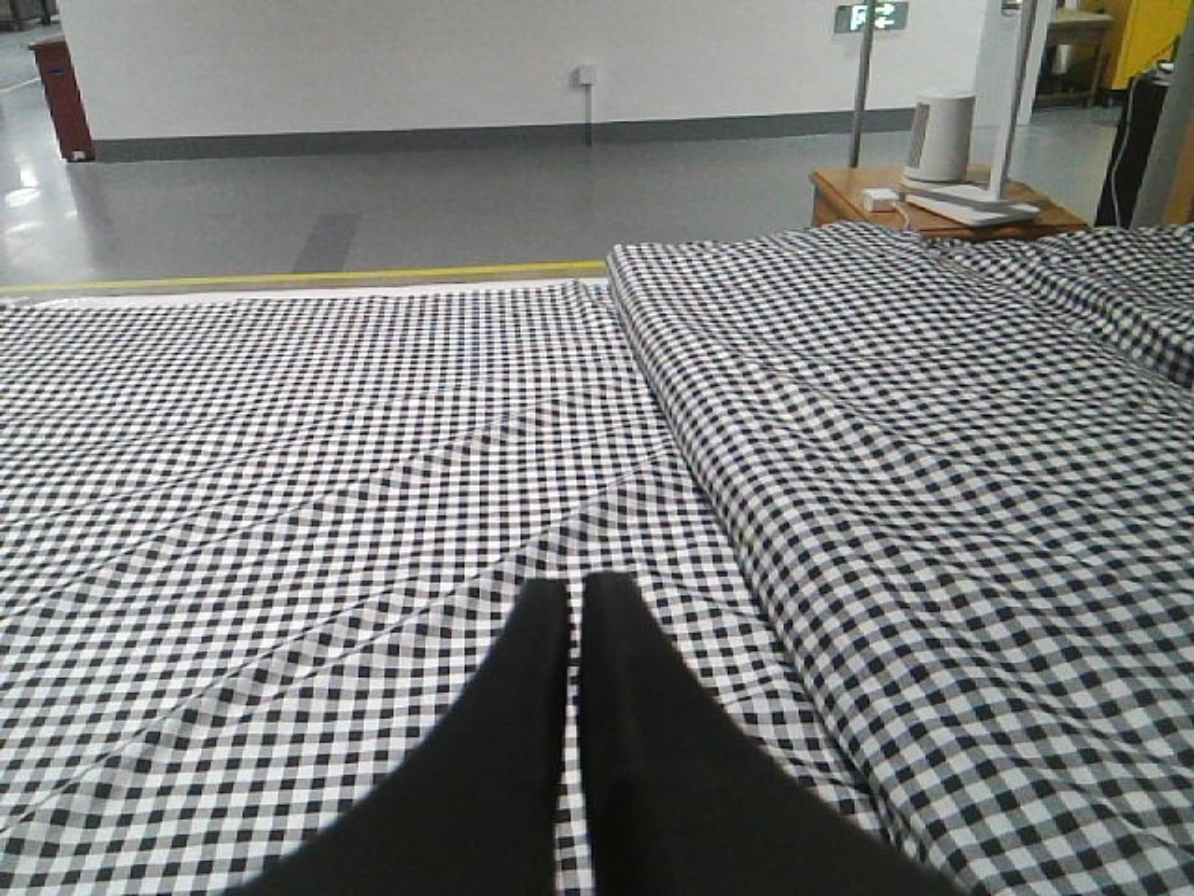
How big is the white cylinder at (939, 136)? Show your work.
Physical size ≈ 17.9 cm
Endpoints: (935, 182), (945, 91)
Apparent size = √((945 − 935)² + (182 − 91)²) = 92 px
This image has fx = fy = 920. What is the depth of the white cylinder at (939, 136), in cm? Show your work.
Distance from the camera = focal length × physical size / apparent size = 920 × 17.9 / 92 = 179.0 cm
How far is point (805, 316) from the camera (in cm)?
116.1
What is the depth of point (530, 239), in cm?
343.1
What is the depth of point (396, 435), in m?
1.076
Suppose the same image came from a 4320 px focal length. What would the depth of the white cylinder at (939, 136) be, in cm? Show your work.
Distance from the camera = focal length × physical size / apparent size = 4320 × 17.9 / 92 = 840.5 cm
